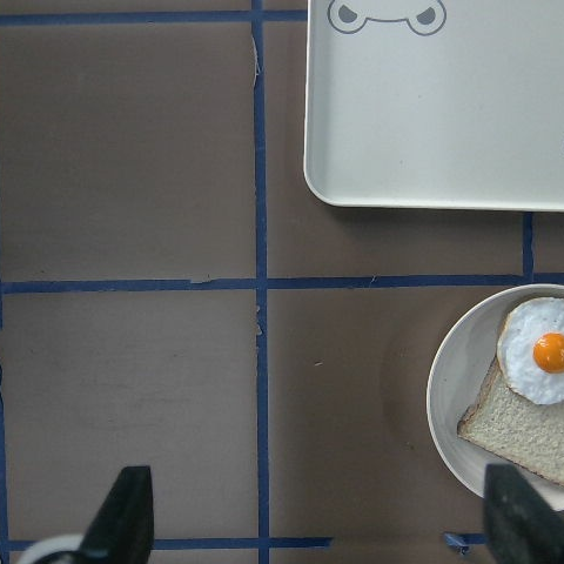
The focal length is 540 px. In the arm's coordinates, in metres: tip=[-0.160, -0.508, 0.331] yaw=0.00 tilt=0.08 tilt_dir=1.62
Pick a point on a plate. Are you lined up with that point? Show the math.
Plate: pixel (464, 355)
Going straight down, the gripper lands at: (286, 336)
Error right in the picture ≈ 0.160 m
Error up in the picture ≈ -0.018 m
Picture right, in the arm's axes = (cos(yaw), sin(yaw)) = (cos(0.00), sin(0.00)) = (1.000, 0.000)
Picture up, in the arm's axes = (-sin(yaw), cos(yaw)) = (0.000, 1.000)
Move = error right × picture right + error up × picture up = 0.160 × (1.000, 0.000) + (-0.018) × (0.000, 1.000) = (0.160, -0.018) m
Target = tip + move = (-0.160, -0.508) + (0.160, -0.018) = (0.000, -0.526) m
Length of the move = √(0.160² + (-0.018)²) = 0.161 m
Lined up (within 0.02 m)? 0.161 ≥ 0.02, so no
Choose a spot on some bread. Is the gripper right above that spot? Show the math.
Bread: pixel (545, 440)
Going straight down, the gripper lands at: (286, 336)
Error right in the picture ≈ 0.227 m
Error up in the picture ≈ -0.092 m
Picture right, in the arm's axes = (cos(yaw), sin(yaw)) = (cos(0.00), sin(0.00)) = (1.000, 0.000)
Picture up, in the arm's axes = (-sin(yaw), cos(yaw)) = (0.000, 1.000)
Move = error right × picture right + error up × picture up = 0.227 × (1.000, 0.000) + (-0.092) × (0.000, 1.000) = (0.227, -0.092) m
Target = tip + move = (-0.160, -0.508) + (0.227, -0.092) = (0.067, -0.600) m
Length of the move = √(0.227² + (-0.092)²) = 0.245 m
Lined up (within 0.02 m)? 0.245 ≥ 0.02, so no
